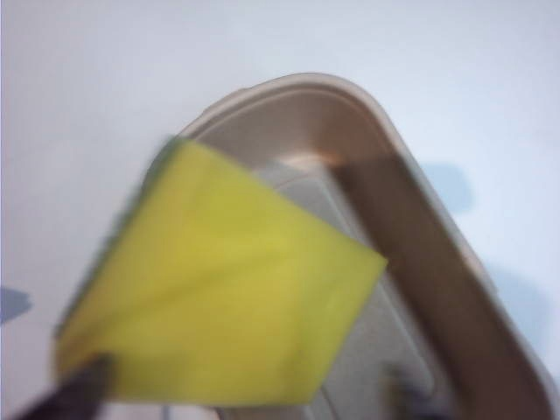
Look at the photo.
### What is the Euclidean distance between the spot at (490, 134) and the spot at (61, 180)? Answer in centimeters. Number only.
24.6

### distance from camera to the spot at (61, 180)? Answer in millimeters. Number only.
247

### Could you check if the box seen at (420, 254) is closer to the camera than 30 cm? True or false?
true

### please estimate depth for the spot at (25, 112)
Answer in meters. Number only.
0.262

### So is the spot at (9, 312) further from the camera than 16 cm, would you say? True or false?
true

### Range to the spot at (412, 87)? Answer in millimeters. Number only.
212

